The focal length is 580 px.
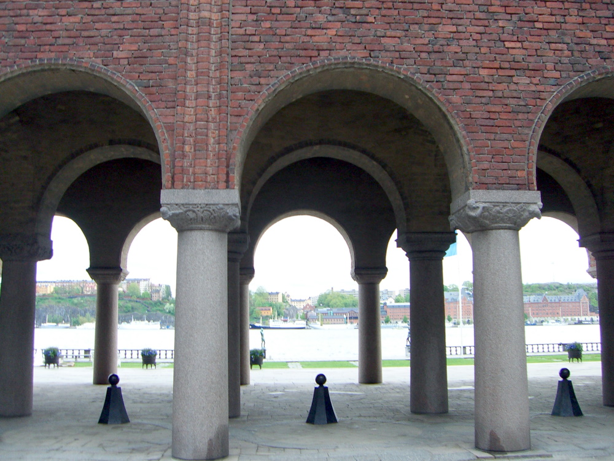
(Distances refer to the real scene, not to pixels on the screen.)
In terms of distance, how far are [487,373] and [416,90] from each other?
3913 mm

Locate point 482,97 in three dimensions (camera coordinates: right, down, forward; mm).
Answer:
(2415, -1831, 8047)

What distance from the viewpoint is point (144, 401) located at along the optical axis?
43.5 ft

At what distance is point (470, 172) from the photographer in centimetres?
793

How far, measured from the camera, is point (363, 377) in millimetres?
16781

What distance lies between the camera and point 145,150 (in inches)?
457

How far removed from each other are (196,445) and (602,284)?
9.22 m

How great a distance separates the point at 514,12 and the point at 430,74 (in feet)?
5.25

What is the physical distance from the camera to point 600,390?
14.7 meters

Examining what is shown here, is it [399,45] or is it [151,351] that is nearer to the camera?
[399,45]

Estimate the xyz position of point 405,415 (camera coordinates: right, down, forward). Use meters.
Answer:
(1.87, 3.51, 11.06)

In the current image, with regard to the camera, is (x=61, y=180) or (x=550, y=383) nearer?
(x=61, y=180)

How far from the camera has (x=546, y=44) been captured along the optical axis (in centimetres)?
822

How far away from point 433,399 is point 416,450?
343cm

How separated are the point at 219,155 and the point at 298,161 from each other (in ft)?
27.8

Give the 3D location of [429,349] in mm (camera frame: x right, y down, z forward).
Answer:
(2364, 2293, 11273)

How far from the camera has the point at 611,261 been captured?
12164 millimetres

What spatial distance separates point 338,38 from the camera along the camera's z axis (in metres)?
8.02

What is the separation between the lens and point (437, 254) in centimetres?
1153

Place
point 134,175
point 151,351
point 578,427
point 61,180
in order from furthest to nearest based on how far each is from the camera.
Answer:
1. point 151,351
2. point 134,175
3. point 61,180
4. point 578,427

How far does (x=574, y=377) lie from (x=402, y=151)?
11.2 meters

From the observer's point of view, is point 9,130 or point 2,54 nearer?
point 2,54

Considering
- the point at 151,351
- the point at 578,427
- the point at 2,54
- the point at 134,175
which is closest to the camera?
the point at 2,54
